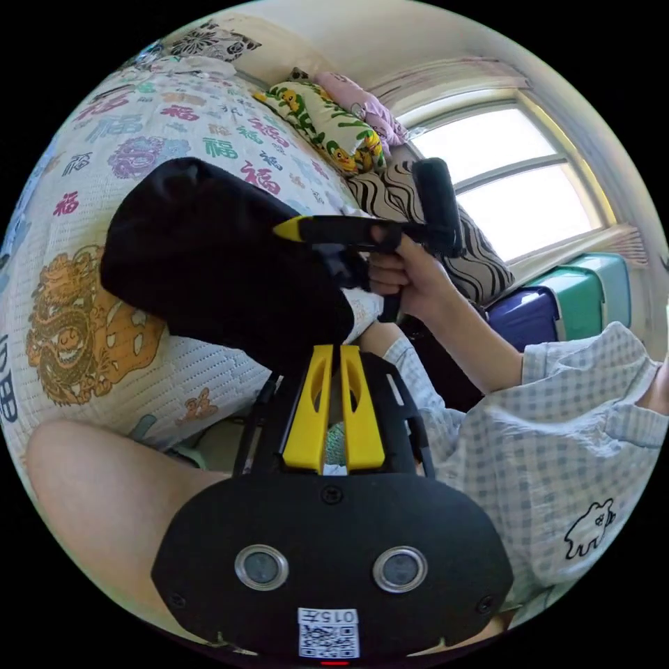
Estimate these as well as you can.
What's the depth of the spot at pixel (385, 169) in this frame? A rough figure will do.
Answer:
Approximately 120 cm.
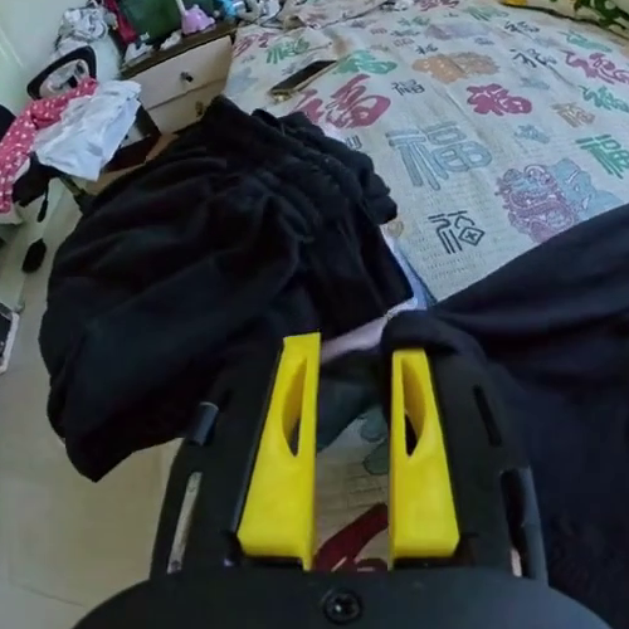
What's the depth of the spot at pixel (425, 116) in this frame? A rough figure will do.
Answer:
Approximately 67 cm.
